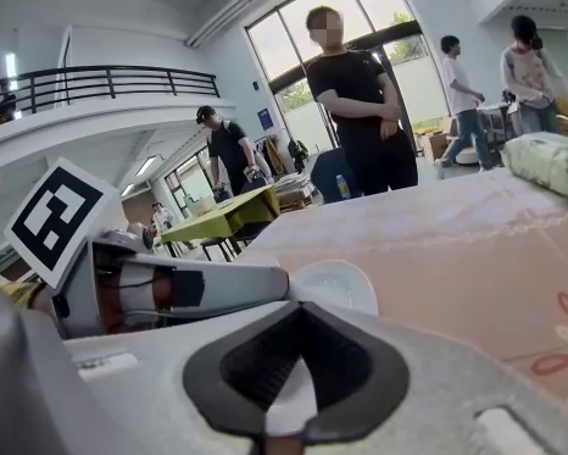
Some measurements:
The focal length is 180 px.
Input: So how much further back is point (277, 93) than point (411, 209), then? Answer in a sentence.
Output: Compared with point (411, 209), point (277, 93) is farther from the lens by 3.16 m.
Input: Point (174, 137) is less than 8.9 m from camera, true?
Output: Yes
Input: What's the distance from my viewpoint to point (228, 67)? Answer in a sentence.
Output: The estimated depth of point (228, 67) from the camera is 3.35 m.
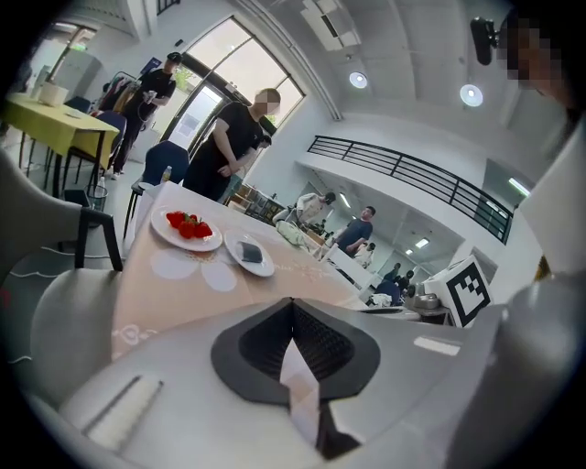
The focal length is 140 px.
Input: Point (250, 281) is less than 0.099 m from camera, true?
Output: No
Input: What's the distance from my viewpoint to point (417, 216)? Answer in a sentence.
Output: The estimated depth of point (417, 216) from the camera is 2.72 m.
